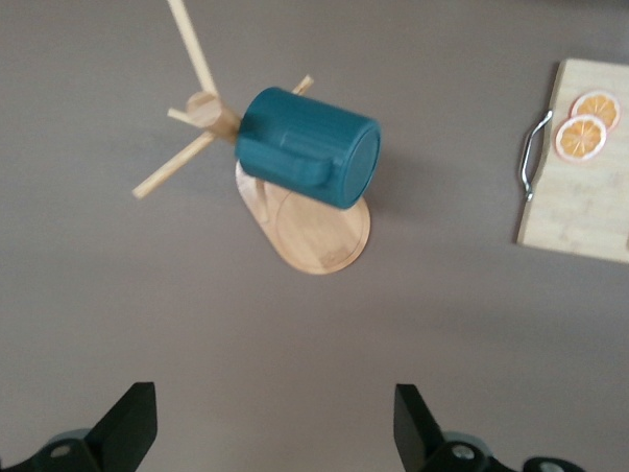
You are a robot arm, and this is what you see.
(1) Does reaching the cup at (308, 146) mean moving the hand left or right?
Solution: right
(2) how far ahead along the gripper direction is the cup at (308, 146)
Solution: about 0.140m
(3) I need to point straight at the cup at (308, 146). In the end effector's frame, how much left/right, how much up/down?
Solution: 0.016m right, 0.129m up
